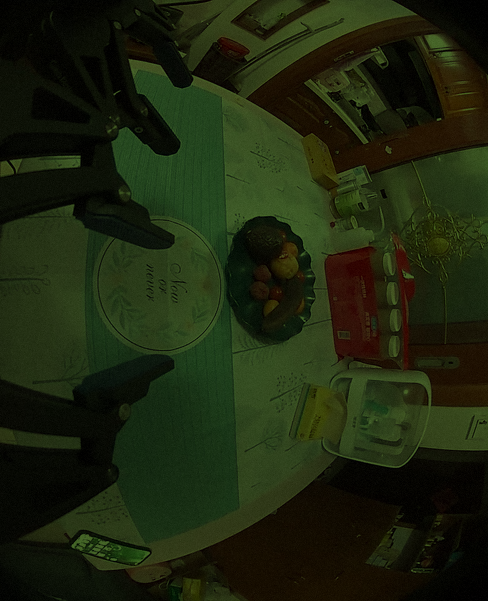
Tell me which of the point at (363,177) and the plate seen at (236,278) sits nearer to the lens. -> The plate seen at (236,278)
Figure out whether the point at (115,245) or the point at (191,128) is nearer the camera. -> The point at (115,245)
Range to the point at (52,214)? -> Roughly 22.3 centimeters
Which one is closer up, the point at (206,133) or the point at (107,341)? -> The point at (107,341)
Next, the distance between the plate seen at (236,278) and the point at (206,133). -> Roughly 31.3 centimeters
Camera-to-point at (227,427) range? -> Roughly 36.6 centimeters
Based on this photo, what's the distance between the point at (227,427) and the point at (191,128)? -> Roughly 57.6 centimeters
